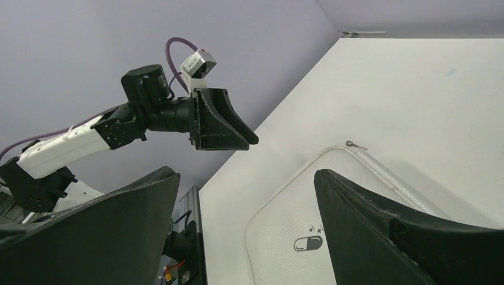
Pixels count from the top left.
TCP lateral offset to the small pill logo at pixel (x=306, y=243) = 0.082 m right.
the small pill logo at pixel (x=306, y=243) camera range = 0.359 m.
